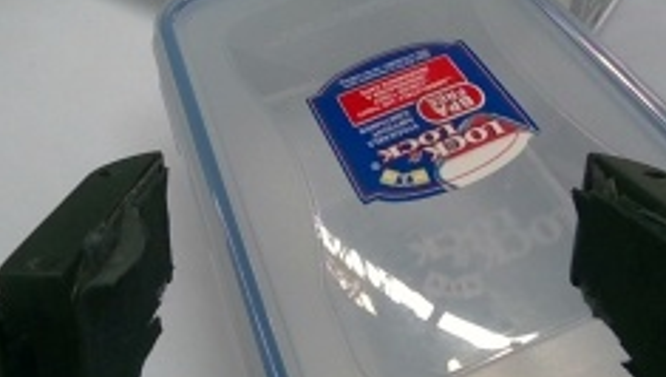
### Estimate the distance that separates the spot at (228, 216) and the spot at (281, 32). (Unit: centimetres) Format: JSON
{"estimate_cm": 7}

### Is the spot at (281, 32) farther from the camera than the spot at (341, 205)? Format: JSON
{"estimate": true}

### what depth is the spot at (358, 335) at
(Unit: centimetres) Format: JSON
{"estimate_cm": 14}

